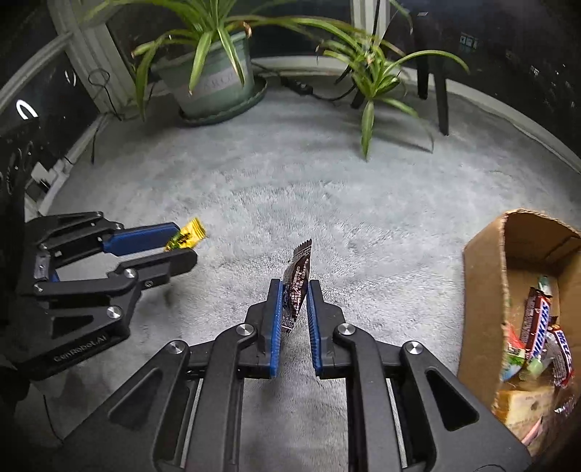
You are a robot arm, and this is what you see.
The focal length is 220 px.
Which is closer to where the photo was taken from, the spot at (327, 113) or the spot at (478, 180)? Should be the spot at (478, 180).
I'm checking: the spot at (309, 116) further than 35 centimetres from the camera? No
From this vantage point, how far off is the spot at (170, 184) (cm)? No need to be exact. Roughly 24 centimetres.
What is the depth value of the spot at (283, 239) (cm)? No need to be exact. About 18 centimetres.
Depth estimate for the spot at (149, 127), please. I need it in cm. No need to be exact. About 33 centimetres from the camera.
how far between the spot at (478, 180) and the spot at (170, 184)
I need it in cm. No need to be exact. Just about 36 centimetres.
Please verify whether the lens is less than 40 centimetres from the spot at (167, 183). Yes
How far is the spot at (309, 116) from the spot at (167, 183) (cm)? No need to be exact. The distance is about 20 centimetres.
